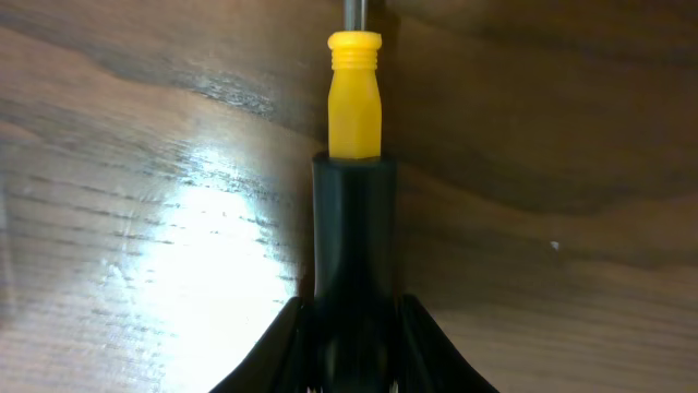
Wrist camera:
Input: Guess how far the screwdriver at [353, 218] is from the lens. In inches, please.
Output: Around 2.9 inches.
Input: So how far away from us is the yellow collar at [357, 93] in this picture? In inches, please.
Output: The yellow collar at [357, 93] sits about 2.8 inches away.
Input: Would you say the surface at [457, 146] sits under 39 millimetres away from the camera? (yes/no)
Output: no
